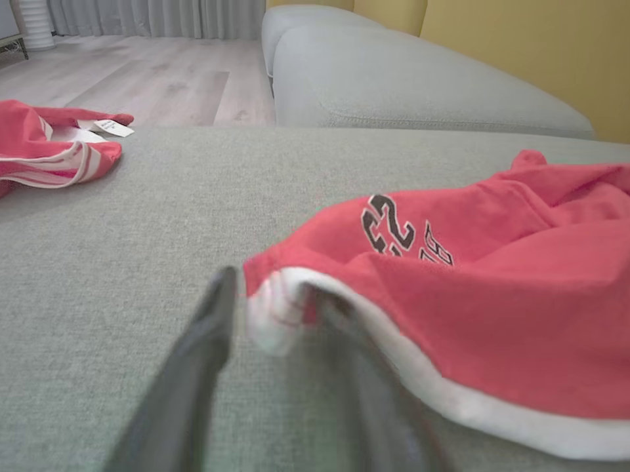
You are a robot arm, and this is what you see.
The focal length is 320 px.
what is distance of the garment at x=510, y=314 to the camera ~0.126 m.
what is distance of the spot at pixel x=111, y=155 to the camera ~0.243 m.
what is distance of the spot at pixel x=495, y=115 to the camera ~0.592 m.
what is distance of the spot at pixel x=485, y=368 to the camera ~0.129 m.
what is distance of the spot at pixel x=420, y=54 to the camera ~0.863 m.
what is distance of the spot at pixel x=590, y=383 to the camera ~0.133 m.
